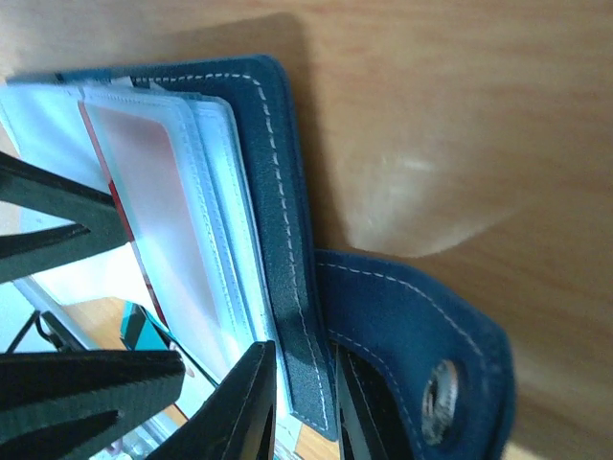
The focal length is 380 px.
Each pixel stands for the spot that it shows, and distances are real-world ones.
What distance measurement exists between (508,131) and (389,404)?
4.5 cm

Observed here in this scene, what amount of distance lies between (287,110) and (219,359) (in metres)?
0.091

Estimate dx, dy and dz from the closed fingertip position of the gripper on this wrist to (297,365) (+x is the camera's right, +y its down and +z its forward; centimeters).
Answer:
(-0.2, 0.2, 0.2)

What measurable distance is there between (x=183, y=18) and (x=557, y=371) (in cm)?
9.4

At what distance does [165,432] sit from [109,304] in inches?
6.71

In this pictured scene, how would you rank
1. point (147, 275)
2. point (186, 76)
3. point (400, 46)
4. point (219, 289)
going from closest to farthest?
point (400, 46), point (186, 76), point (219, 289), point (147, 275)

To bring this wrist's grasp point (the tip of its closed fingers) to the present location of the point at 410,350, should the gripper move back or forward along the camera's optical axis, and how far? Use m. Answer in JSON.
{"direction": "back", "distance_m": 0.025}

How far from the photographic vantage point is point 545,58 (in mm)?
42

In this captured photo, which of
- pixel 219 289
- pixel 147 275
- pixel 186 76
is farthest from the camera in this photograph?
pixel 147 275

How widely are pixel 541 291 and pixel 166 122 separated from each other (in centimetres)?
7.4

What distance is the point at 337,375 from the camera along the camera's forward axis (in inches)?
3.40

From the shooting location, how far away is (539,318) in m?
0.058

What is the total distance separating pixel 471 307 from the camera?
0.210 feet

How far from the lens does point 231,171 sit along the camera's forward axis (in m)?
0.074

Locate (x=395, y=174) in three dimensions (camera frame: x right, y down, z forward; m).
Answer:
(0.015, -0.009, 0.062)

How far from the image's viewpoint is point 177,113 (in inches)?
2.88

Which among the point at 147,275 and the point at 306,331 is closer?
the point at 306,331

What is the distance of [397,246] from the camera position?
69 mm

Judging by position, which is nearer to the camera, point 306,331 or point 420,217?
point 420,217

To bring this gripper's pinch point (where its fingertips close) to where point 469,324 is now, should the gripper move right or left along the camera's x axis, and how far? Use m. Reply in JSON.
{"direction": "right", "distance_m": 0.026}

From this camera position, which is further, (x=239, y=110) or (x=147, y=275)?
(x=147, y=275)

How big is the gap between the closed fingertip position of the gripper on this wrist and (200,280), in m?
0.036

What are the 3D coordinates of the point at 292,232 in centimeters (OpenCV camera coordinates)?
(-0.2, 0.1, 7.5)

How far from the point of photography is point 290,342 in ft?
0.306

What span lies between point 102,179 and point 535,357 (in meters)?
0.127

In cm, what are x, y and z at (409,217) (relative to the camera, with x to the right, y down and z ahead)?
(1.8, -0.2, 6.4)

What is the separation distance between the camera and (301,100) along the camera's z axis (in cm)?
6.7
